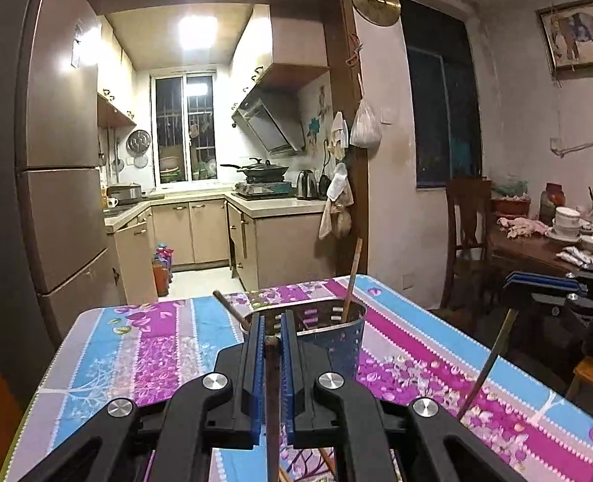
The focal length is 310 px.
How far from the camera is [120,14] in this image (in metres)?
1.544

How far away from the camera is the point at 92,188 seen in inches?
39.69

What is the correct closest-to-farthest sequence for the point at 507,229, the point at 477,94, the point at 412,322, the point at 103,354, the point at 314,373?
the point at 314,373 < the point at 103,354 < the point at 412,322 < the point at 507,229 < the point at 477,94

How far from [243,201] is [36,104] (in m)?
1.657

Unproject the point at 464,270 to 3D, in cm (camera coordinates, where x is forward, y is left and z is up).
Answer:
(185.1, -112.8, -19.7)

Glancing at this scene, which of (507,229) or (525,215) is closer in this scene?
(507,229)

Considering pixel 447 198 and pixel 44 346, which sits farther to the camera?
pixel 447 198

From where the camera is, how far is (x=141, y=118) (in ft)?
9.864

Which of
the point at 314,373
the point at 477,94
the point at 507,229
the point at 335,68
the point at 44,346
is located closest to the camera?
the point at 314,373

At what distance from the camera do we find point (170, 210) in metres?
2.946

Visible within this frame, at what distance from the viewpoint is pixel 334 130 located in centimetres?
165.5

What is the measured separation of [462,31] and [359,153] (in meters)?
1.565

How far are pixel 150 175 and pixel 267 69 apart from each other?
208.7 centimetres

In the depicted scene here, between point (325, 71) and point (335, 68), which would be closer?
point (335, 68)

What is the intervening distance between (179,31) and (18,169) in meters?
2.287

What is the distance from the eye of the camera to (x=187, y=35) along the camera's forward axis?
2.231 meters

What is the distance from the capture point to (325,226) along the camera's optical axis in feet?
5.748

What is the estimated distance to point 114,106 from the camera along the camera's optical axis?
6.611 ft

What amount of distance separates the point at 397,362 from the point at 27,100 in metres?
1.037

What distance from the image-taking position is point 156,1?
1200 millimetres

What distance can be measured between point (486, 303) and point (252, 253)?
166.8 cm

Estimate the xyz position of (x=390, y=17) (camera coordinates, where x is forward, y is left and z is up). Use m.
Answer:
(1.448, -0.600, 1.331)

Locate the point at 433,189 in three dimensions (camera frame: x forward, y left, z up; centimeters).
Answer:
(179.8, -86.9, 32.1)
